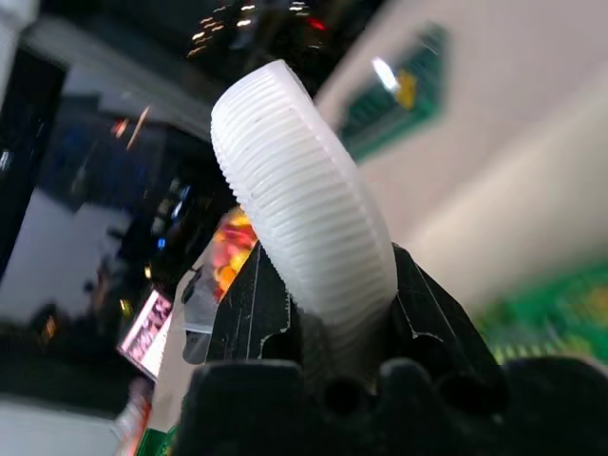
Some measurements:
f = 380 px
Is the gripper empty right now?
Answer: No, it's holding something.
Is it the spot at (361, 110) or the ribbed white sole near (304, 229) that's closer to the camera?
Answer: the ribbed white sole near (304, 229)
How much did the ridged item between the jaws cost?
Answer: Can't tell from the photo.
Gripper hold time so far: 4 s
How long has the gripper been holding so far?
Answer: It's been holding for 4 s.
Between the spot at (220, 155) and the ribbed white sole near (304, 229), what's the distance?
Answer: approx. 0.021 m
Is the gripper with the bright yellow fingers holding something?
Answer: Yes, but its fingers are black, not yellow.
